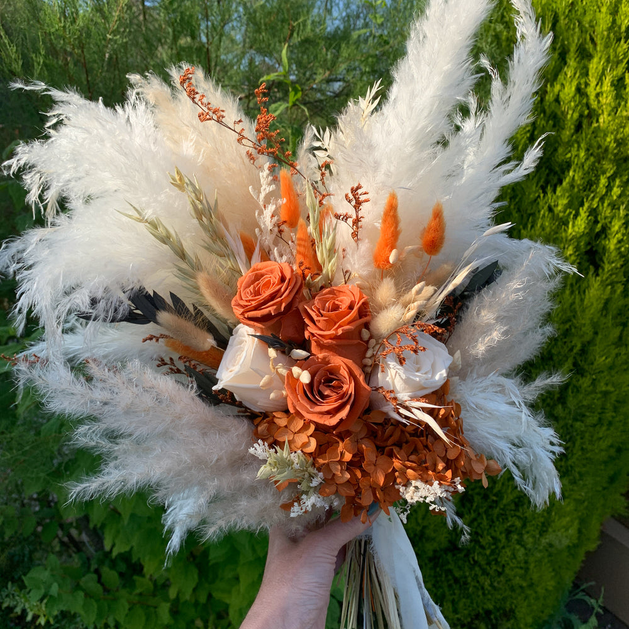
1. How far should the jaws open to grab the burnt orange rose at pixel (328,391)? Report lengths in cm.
5.9 cm
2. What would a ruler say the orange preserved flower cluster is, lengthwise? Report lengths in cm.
18.1 cm
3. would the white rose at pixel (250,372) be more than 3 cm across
Yep
